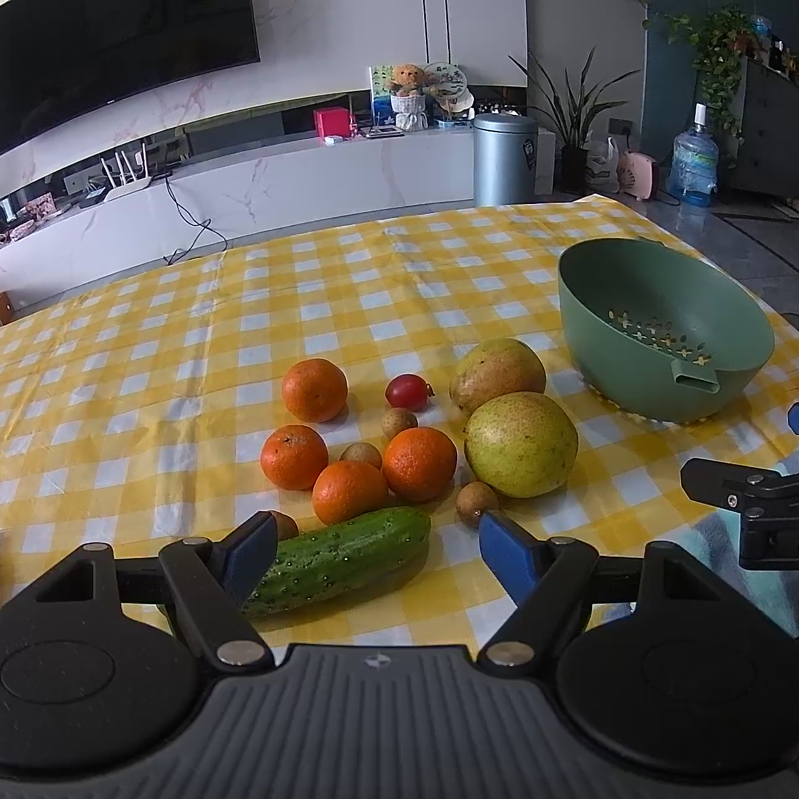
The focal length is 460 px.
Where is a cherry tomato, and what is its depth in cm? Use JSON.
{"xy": [407, 392], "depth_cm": 33.4}
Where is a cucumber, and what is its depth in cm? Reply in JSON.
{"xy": [342, 561], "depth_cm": 22.5}
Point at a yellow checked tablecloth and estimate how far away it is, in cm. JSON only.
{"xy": [142, 345], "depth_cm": 44.9}
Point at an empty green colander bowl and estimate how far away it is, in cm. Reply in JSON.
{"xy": [664, 326], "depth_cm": 38.9}
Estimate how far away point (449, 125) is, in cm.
165.1
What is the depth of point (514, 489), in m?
0.258
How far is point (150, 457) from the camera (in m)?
0.329
